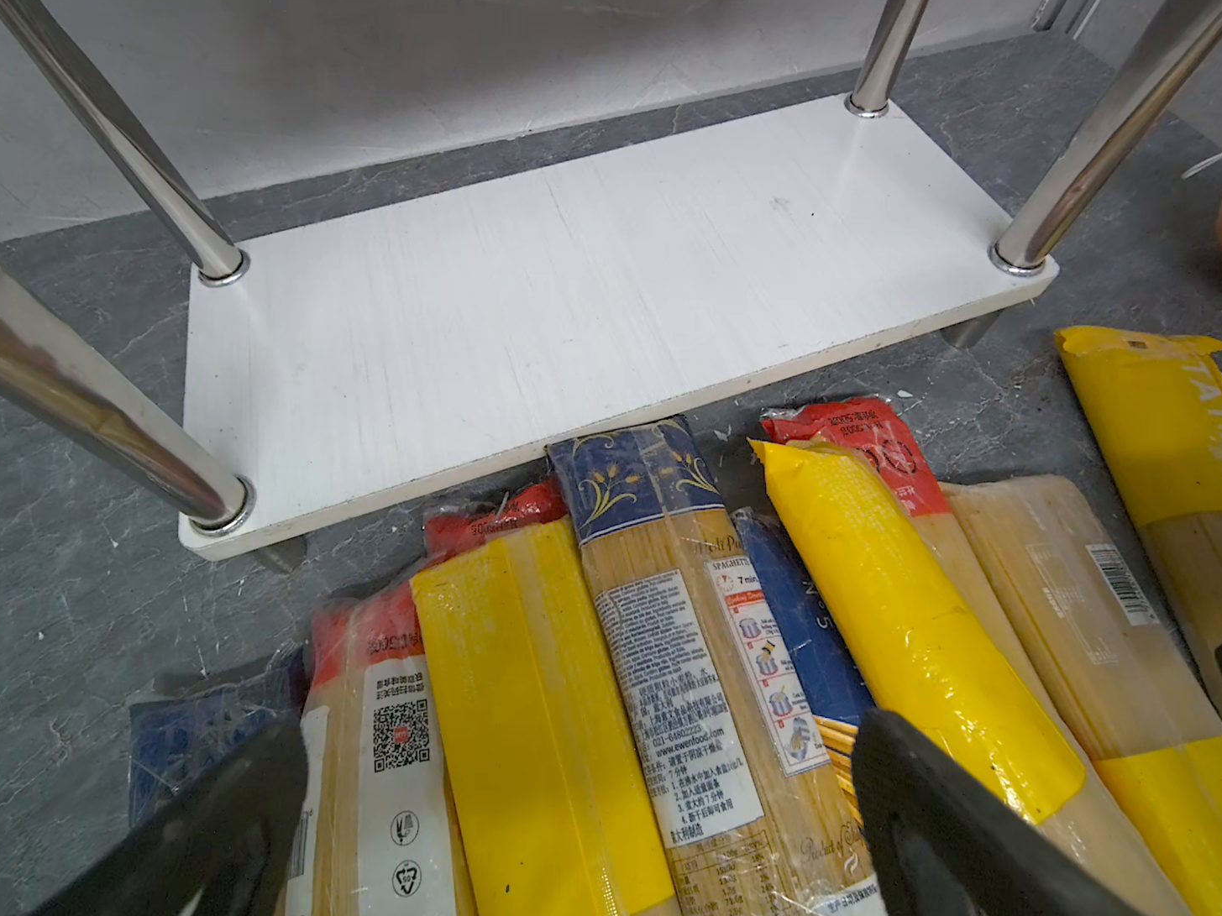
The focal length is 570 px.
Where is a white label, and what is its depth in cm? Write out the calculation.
Position in the image: (696, 768)
Edges: (631, 722), (724, 693)
Apparent span = √((724 − 631)² + (722 − 693)²) = 97 px
Real span ≈ 3.8 cm
Distance from the camera = focal length × real span / apparent span = 570 × 3.8 / 97 = 22.3 cm
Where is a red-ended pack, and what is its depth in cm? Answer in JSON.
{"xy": [859, 426], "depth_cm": 31.9}
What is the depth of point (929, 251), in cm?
34.4
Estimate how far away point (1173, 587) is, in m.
0.305
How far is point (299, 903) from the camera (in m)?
0.217
